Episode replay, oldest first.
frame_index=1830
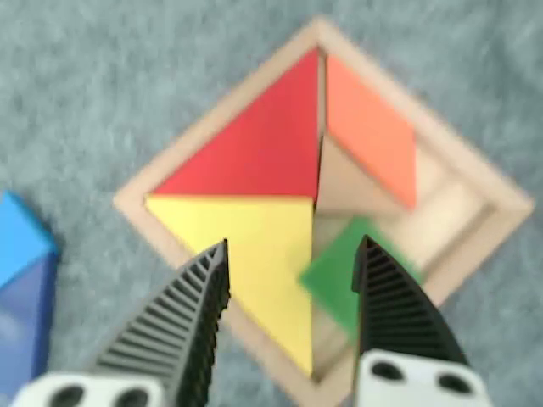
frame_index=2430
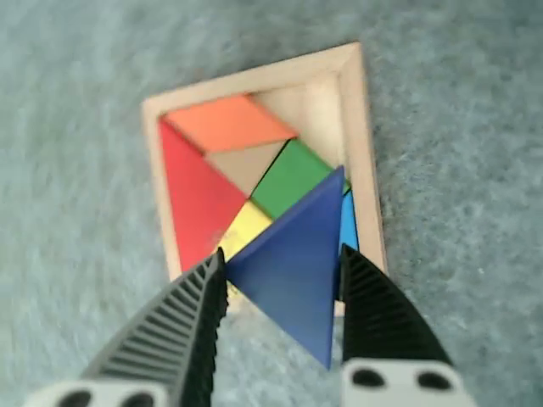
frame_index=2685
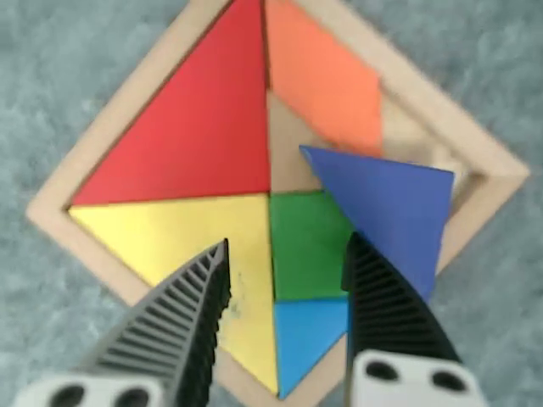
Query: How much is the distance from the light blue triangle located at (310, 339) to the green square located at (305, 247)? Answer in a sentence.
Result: The light blue triangle located at (310, 339) and the green square located at (305, 247) are 1.3 inches apart.
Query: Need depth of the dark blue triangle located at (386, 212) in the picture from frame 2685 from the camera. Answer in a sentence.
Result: The distance from the camera to the dark blue triangle located at (386, 212) in the picture from frame 2685 comes out to 4.8 inches.
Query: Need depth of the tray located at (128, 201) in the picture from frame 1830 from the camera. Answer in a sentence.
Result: The depth at the tray located at (128, 201) in the picture from frame 1830 is 6.2 inches.
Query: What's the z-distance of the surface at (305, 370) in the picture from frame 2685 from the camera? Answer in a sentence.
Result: Looking through the camera, the surface at (305, 370) in the picture from frame 2685 is about 5.2 inches away.
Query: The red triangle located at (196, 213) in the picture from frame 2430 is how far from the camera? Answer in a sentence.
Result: Looking through the camera, the red triangle located at (196, 213) in the picture from frame 2430 is about 8.1 inches away.
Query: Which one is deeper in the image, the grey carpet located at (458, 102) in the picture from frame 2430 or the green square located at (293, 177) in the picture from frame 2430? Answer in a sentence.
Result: Measured from the camera, the farther of the green square located at (293, 177) in the picture from frame 2430 and the grey carpet located at (458, 102) in the picture from frame 2430 is the green square.
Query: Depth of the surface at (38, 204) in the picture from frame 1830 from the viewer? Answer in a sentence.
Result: Relative to the camera, the surface at (38, 204) in the picture from frame 1830 sits at a depth of 6.6 inches.
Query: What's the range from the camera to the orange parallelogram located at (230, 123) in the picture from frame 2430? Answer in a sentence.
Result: The z-distance from the camera to the orange parallelogram located at (230, 123) in the picture from frame 2430 is 7.4 inches.
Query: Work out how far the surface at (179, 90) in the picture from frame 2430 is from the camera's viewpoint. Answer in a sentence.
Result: The range from the camera to the surface at (179, 90) in the picture from frame 2430 is 7.8 inches.
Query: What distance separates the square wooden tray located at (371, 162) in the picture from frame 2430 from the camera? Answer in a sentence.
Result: The distance from the camera to the square wooden tray located at (371, 162) in the picture from frame 2430 comes out to 6.6 inches.
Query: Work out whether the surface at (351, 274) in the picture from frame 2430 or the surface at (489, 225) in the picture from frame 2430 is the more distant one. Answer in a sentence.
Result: Between the surface at (351, 274) in the picture from frame 2430 and the surface at (489, 225) in the picture from frame 2430, the one lying at greater depth is the surface at (489, 225) in the picture from frame 2430.
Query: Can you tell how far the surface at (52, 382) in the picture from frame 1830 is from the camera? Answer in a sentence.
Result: In camera coordinates, the surface at (52, 382) in the picture from frame 1830 has a depth of 2.7 inches.
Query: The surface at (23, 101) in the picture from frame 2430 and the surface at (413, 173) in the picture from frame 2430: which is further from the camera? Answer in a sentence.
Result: Depth comparison of the surface at (23, 101) in the picture from frame 2430 and the surface at (413, 173) in the picture from frame 2430: the farther is the surface at (23, 101) in the picture from frame 2430.
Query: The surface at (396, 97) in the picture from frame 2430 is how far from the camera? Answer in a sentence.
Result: The camera sees the surface at (396, 97) in the picture from frame 2430 at a depth of 6.5 inches.
